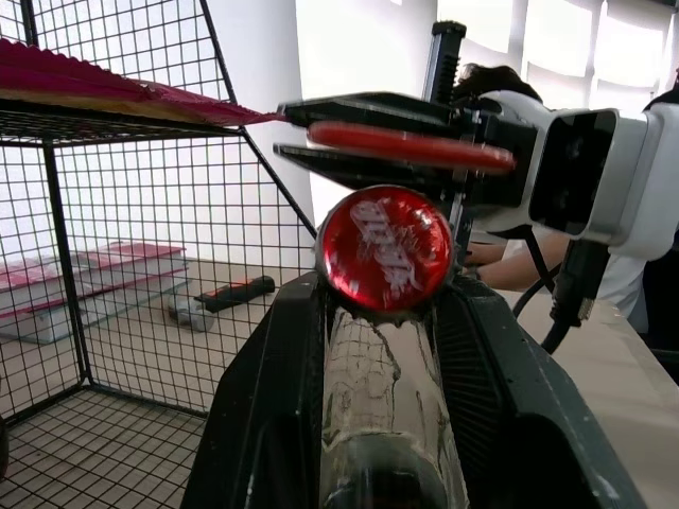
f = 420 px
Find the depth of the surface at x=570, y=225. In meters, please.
The camera is 0.138 meters from the surface at x=570, y=225.
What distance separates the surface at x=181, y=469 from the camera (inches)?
Depth: 10.1 inches.
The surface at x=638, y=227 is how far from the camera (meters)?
Somewhere near 0.127 meters.
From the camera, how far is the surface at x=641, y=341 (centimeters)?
That's 42.7 centimeters.
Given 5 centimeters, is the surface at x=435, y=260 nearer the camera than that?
no
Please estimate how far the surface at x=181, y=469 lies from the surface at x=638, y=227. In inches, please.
Roughly 10.6 inches in a straight line.
